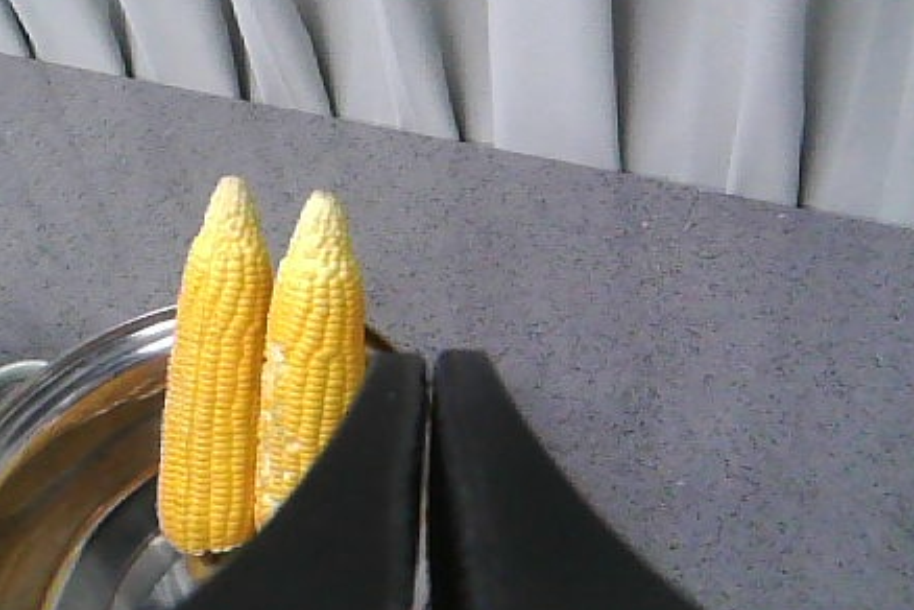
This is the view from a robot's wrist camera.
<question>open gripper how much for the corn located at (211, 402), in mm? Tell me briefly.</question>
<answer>For the corn located at (211, 402), the width is 43 millimetres.</answer>
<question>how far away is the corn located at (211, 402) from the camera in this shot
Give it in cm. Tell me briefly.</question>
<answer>From the viewpoint of this photo, the corn located at (211, 402) is 48.0 centimetres away.</answer>
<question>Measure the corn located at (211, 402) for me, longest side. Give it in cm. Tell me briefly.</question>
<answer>A ruler laid along the corn located at (211, 402) would read about 17.8 centimetres.</answer>
